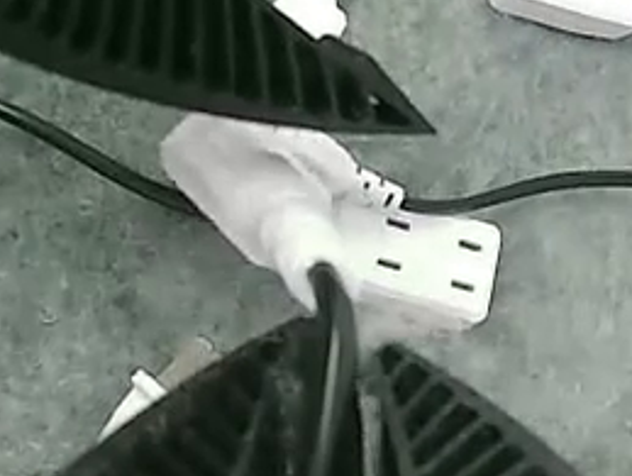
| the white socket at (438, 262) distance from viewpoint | 30.5 centimeters |
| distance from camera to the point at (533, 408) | 32.7 centimeters |
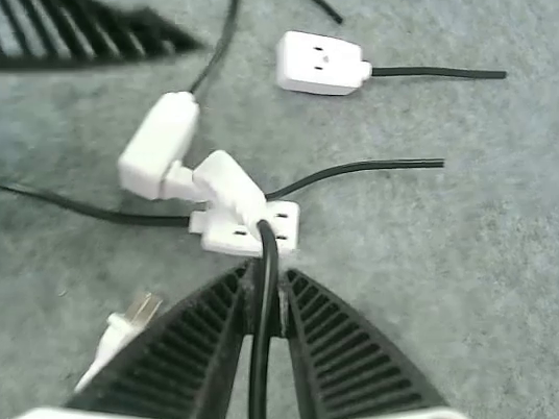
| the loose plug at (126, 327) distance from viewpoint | 22.1 centimeters |
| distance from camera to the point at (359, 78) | 28.5 centimeters |
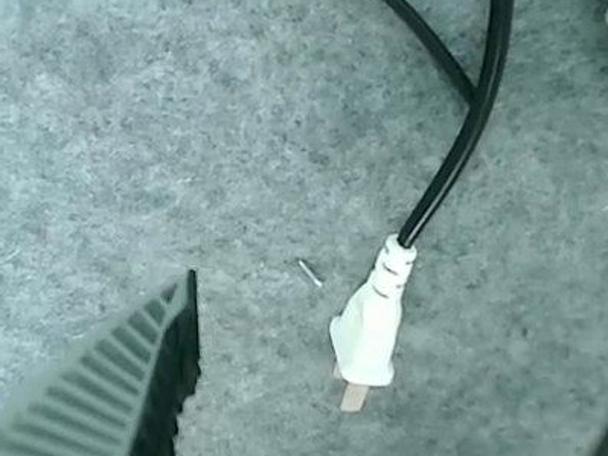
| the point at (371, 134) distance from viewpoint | 17.1 centimeters |
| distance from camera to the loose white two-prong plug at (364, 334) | 18.3 centimeters |
